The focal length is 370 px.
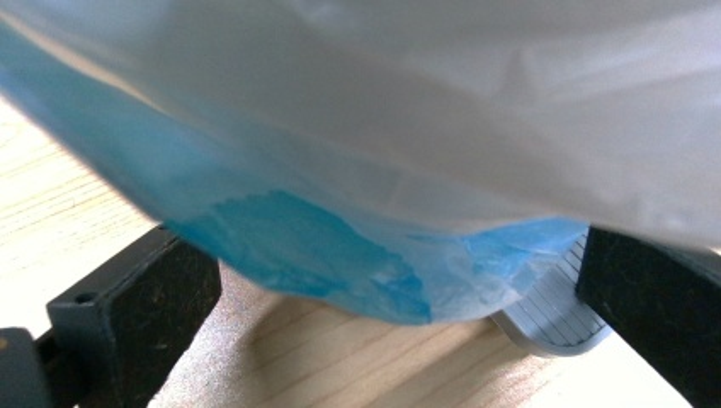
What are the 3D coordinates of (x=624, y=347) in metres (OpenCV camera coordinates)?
(0.076, 0.041, 0.105)

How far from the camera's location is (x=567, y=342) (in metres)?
0.09

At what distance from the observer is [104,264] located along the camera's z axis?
62mm

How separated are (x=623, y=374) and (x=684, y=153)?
0.296 ft

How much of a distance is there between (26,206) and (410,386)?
14.0 centimetres

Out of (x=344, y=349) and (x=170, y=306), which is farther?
(x=344, y=349)

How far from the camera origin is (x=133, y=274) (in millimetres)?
59

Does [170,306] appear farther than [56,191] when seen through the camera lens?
No

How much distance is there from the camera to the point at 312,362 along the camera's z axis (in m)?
0.10

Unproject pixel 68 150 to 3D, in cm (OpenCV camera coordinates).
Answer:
(-11.2, -2.1, 14.0)

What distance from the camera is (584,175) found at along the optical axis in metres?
0.13

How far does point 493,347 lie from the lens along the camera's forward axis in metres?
0.11

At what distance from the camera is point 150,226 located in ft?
0.40

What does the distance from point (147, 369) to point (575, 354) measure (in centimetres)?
9.0

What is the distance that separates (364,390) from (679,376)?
2.72 inches

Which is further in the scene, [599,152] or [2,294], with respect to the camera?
[599,152]

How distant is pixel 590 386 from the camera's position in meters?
0.10

